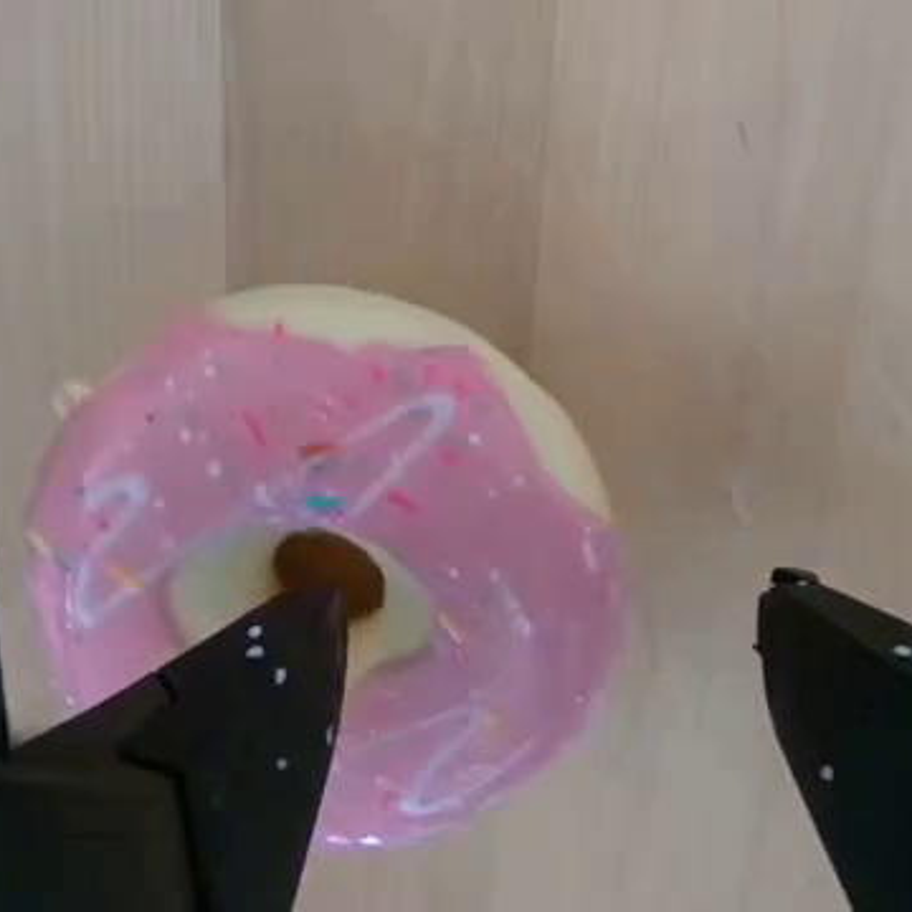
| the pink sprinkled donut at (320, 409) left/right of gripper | Left |
